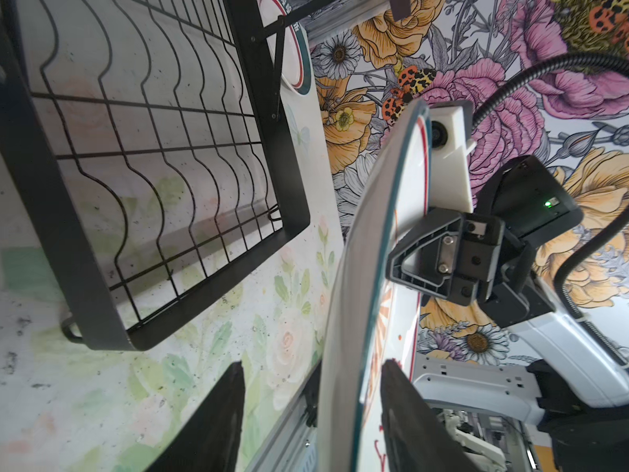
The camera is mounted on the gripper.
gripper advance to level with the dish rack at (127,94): 8.0 in
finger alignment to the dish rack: left by 6.5 in, up by 3.2 in
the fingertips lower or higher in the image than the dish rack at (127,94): lower
